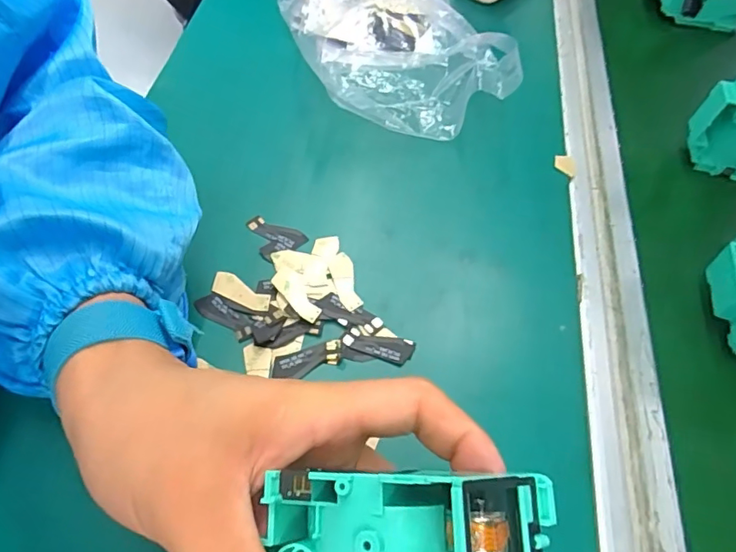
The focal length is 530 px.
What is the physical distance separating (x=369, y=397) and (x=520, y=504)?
0.167 ft

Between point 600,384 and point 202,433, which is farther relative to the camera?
point 600,384

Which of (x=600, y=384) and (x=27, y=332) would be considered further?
(x=600, y=384)

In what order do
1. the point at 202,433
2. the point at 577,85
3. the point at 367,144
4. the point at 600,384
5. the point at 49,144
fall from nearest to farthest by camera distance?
1. the point at 202,433
2. the point at 49,144
3. the point at 600,384
4. the point at 367,144
5. the point at 577,85

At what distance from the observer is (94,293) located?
0.191 metres

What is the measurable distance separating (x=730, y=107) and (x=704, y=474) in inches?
19.94

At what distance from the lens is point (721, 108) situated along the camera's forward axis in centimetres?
35.4

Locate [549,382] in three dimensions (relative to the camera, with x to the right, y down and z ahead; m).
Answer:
(0.091, 0.053, 0.279)

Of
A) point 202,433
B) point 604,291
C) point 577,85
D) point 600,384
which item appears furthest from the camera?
point 577,85

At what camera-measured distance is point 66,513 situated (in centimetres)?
22.4

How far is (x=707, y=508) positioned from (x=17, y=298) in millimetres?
764

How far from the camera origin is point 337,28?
0.398m

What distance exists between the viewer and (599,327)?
303mm

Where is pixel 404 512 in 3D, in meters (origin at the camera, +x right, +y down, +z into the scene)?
(0.008, 0.060, 0.138)

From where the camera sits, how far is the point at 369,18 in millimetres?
401

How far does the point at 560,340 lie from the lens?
0.965 ft

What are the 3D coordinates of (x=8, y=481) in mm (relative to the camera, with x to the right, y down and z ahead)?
(-161, 91, 226)

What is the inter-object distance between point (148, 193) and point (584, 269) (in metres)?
0.246

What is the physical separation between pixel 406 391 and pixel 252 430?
1.99 inches

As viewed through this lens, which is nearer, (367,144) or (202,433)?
(202,433)

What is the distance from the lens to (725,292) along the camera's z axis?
0.306 metres

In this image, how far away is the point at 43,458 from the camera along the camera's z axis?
0.232 meters

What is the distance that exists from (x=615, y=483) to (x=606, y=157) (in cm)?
21.6
